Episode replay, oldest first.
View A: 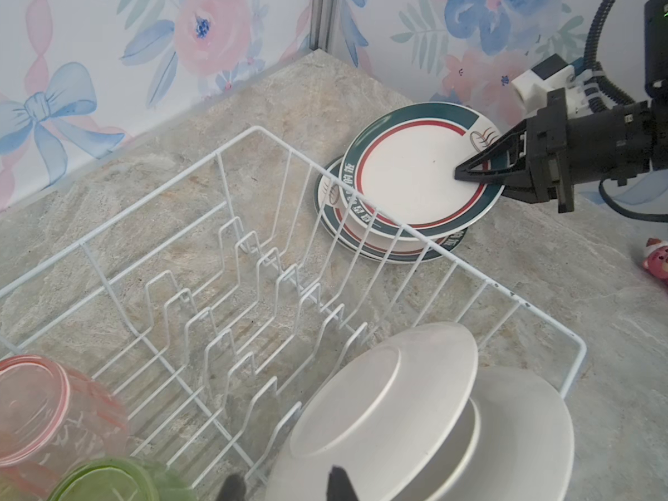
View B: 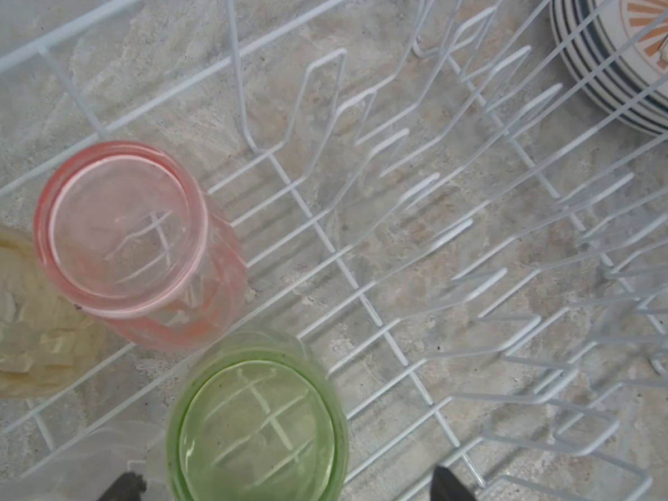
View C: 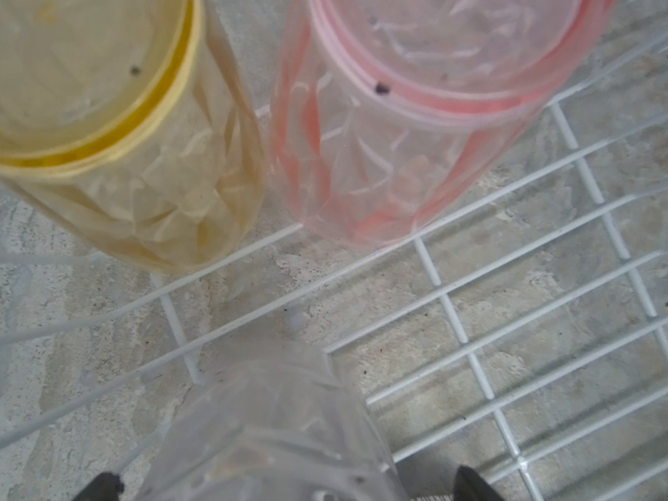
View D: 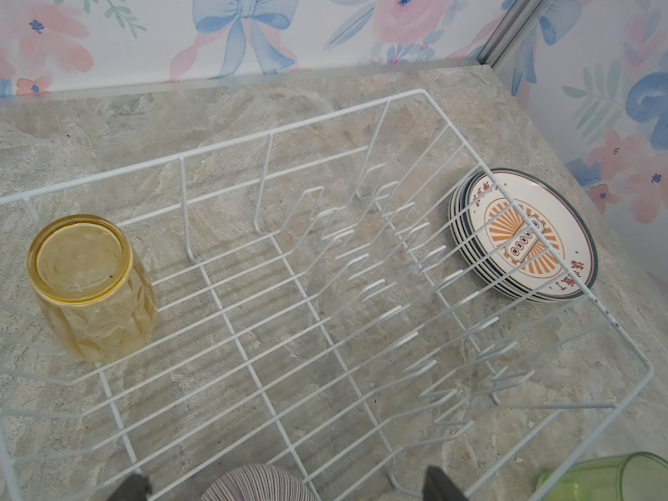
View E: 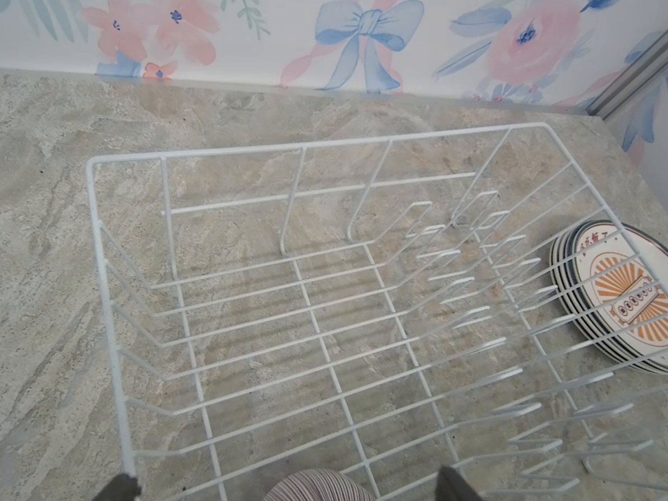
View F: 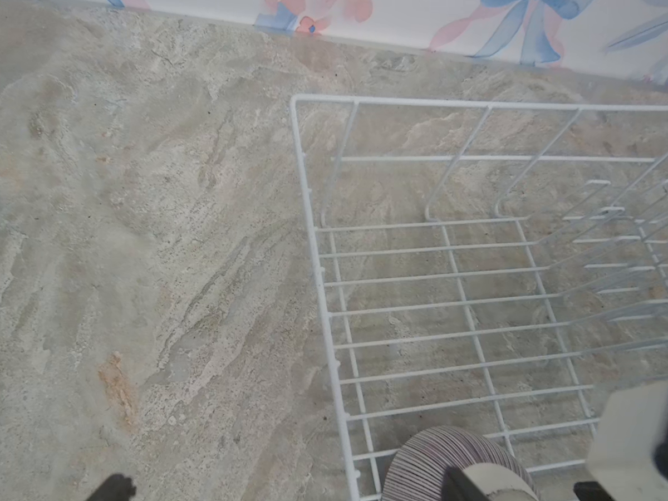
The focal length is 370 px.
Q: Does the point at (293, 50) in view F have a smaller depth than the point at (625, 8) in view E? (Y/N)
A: Y.
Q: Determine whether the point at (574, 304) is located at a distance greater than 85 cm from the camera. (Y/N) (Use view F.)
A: N.
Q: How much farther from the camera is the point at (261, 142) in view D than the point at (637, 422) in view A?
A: 9.0 cm.
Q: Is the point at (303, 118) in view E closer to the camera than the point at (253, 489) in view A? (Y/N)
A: N.
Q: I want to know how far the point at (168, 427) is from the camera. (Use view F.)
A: Approximately 25.8 cm.
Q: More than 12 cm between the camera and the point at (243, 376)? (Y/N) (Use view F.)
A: Y.
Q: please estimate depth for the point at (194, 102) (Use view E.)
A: Approximately 44.3 cm.
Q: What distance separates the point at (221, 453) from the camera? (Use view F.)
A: Approximately 26.2 cm.
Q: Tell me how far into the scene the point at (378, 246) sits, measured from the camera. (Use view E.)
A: Approximately 43.5 cm.
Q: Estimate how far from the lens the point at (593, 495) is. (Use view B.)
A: Approximately 25.4 cm.
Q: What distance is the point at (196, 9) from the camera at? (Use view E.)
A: Approximately 42.3 cm.
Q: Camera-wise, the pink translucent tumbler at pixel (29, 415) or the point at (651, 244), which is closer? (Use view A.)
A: The pink translucent tumbler at pixel (29, 415).
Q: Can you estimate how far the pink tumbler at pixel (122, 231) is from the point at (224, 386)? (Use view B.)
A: Approximately 6.5 cm.
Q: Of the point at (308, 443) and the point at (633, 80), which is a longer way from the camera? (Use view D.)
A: The point at (633, 80).
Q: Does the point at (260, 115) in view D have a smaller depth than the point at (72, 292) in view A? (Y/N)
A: N.
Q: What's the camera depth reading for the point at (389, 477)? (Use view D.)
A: Approximately 34.1 cm.
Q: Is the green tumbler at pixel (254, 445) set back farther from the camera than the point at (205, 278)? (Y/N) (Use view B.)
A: N.
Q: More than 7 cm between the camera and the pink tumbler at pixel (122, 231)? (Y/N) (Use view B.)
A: Y.
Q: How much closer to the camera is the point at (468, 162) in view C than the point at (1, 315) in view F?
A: 15.5 cm.
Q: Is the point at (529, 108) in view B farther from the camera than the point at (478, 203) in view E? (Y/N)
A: N.
